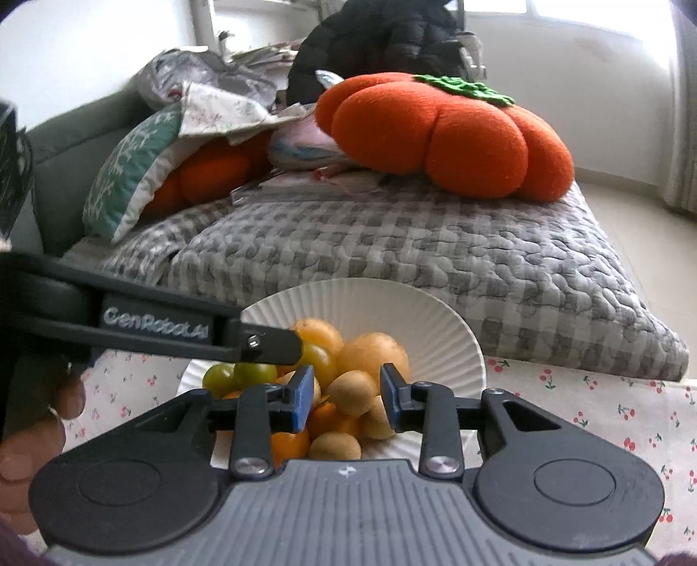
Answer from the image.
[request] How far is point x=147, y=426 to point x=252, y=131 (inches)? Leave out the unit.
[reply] 21.1
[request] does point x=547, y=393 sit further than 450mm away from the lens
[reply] No
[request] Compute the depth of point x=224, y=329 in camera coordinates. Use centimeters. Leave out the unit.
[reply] 9.7
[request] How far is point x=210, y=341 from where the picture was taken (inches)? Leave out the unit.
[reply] 3.7
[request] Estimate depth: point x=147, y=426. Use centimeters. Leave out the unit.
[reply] 6.5
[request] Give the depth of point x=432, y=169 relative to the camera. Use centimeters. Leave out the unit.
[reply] 31.4
